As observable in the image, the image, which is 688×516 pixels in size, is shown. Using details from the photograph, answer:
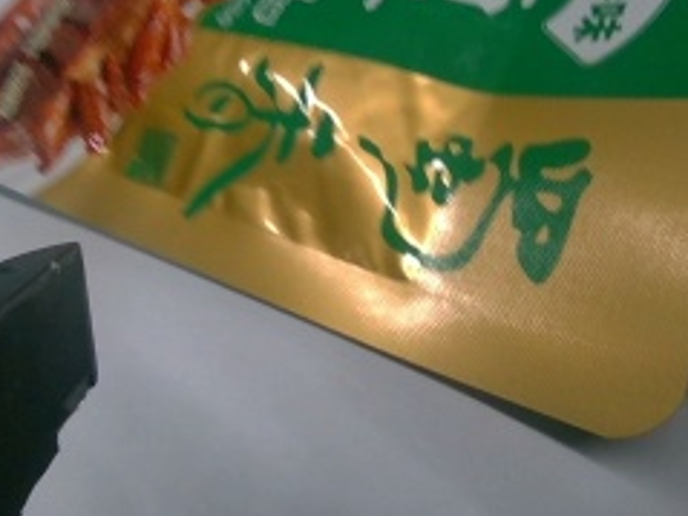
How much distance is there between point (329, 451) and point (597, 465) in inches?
1.81

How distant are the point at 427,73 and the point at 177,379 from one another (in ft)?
0.279

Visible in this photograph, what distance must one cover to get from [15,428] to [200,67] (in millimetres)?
110

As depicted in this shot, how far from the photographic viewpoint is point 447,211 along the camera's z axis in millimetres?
121

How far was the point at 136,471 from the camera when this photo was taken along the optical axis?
130 mm

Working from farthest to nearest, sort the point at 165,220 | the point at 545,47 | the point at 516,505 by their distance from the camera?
the point at 165,220 > the point at 545,47 > the point at 516,505

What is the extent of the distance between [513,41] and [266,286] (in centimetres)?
7.4

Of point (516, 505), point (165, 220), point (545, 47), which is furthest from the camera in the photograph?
point (165, 220)

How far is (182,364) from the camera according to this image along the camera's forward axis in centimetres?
13.6

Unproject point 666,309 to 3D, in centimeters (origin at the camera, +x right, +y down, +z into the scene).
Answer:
(5.0, 0.8, 9.7)

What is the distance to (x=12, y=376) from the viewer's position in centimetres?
7.1

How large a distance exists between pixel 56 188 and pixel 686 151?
0.483 feet

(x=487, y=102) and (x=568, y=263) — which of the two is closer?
(x=568, y=263)

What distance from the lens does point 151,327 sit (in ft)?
0.469

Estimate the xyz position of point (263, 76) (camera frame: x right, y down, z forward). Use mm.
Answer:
(-20, -44, 149)

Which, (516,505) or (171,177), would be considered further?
(171,177)

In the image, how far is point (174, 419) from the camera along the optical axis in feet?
0.431

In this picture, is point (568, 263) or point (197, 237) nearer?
point (568, 263)

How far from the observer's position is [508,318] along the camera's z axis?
0.108 m

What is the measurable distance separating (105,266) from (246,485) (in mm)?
67

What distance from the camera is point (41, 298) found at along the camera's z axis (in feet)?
0.251

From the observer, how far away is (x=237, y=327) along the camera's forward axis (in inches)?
5.30

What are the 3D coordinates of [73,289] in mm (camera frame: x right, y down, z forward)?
(-36, 4, 84)
